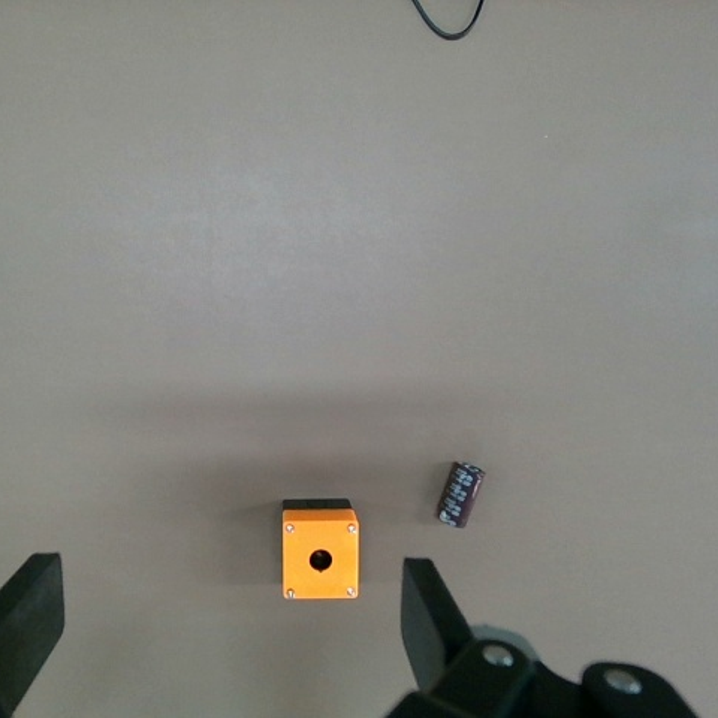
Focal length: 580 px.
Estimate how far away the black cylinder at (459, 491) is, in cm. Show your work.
Real size ~ 6.4 cm
Endpoints: (448, 523), (470, 464)
Apparent size = sqrt((470 - 448)**2 + (523 - 464)**2) = 63 px
Distance = focal length * real size / apparent size = 580 * 6.4 / 63 = 58.9 cm
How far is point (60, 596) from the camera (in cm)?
15.9
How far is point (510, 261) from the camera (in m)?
0.581
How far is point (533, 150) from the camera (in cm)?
56.8
